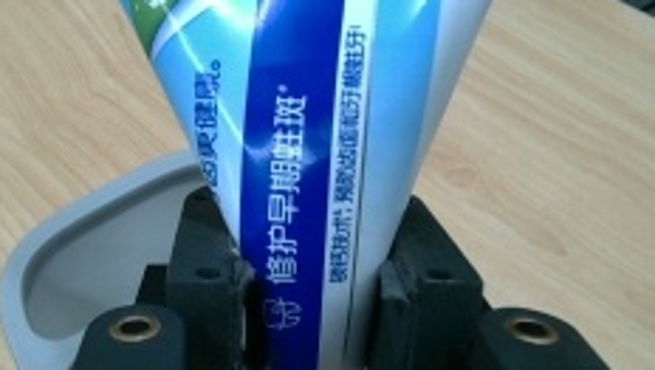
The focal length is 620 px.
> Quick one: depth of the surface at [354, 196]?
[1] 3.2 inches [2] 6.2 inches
1
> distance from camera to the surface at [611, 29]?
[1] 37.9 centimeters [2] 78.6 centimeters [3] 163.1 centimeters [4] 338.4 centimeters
1
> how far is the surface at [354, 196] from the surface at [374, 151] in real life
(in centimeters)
0.6 centimeters
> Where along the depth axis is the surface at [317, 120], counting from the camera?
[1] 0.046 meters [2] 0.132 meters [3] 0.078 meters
3
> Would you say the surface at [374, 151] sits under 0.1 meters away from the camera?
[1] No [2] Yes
2
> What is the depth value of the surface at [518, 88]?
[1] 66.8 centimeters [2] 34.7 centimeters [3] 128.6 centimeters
2
